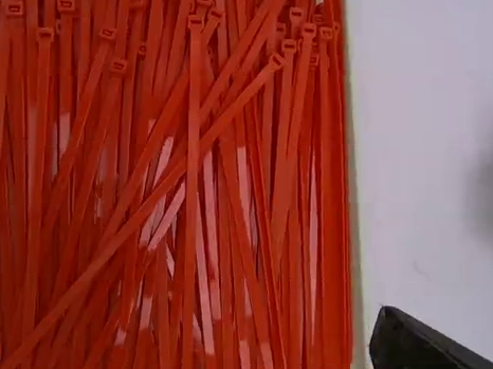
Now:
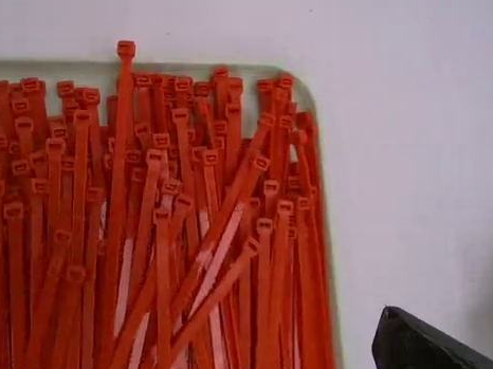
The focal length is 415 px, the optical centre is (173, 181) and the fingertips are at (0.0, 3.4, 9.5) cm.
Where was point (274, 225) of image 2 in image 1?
[298, 47]
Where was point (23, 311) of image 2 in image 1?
[71, 91]
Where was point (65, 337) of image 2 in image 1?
[106, 121]
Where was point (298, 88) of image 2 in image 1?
out of view
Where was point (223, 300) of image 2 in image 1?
[249, 103]
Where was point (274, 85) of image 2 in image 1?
out of view
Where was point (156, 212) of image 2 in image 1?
[191, 18]
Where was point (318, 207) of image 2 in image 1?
[341, 47]
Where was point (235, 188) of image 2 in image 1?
[263, 8]
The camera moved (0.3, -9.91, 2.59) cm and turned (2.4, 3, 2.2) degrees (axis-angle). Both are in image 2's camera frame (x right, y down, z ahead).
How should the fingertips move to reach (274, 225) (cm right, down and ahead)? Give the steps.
Match in image 1: (298, 47)
Lens distortion: small
Corrected for the turn = (298, 47) rotated by (-2.4, -3, -2.2) degrees = (269, 64)
Disparity in y = 64 − 225 = -161 px
Pixels from centre = 64 − 181 = -117 px
Depth = (focal length × move down − pixels from centre × move ahead) ÷ disparity = (415 × (-9.91) − (-117) × 2.59) ÷ (-161) = (-4112.65 − (-303.03)) ÷ (-161) = -3809.62 ÷ (-161) = 23.7 cm
Right of the camera = (x − centre x) × depth ÷ focal length = (274 − 173) × 23.7 ÷ 415 = 5.8 cm
Down from the camera = (y − centre y) × depth ÷ focal length = (225 − 181) × 23.7 ÷ 415 = 2.5 cm
From the fingertips = (right, down, depth) − fingertips = (5.8, 2.5, 23.7) − (0.0, 3.4, 9.5) = (5.8, -0.9, 14.2) cm
Would the fingertips close on that exact spot? no
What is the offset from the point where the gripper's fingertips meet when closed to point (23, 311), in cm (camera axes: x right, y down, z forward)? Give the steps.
Match in image 1: (71, 91)
Lens distortion: small
Corrected for the turn = (71, 91) rotated by (-2.4, -3, -2.2) degrees = (45, 112)
Disparity in y = 112 − 311 = -199 px
Pixels from centre = 112 − 181 = -69 px
Depth = (focal length × move down − pixels from centre × move ahead) ÷ disparity = (415 × (-9.91) − (-69) × 2.59) ÷ (-199) = (-4112.65 − (-178.71)) ÷ (-199) = -3933.94 ÷ (-199) = 19.8 cm
Right of the camera = (x − centre x) × depth ÷ focal length = (23 − 173) × 19.8 ÷ 415 = -7.2 cm
Down from the camera = (y − centre y) × depth ÷ focal length = (311 − 181) × 19.8 ÷ 415 = 6.2 cm
From the fingertips = (right, down, depth) − fingertips = (-7.2, 6.2, 19.8) − (0.0, 3.4, 9.5) = (-7.2, 2.8, 10.3) cm
Would the fingertips close on that exact spot? no
